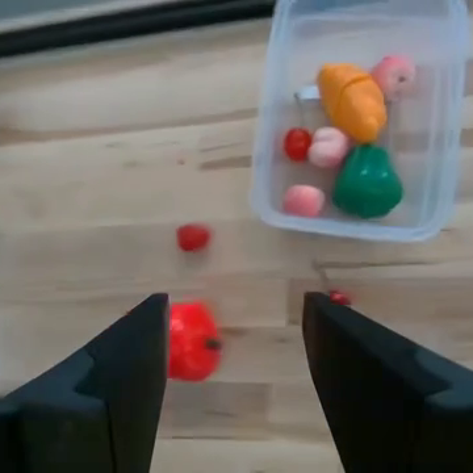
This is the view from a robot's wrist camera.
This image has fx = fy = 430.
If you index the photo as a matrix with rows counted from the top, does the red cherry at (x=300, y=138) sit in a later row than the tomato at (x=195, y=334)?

no

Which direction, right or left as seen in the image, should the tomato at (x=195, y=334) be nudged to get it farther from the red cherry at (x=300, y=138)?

left

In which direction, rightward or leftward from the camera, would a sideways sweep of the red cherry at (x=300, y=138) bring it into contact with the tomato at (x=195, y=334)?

leftward

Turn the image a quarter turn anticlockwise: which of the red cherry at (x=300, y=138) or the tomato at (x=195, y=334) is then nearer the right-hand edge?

the tomato

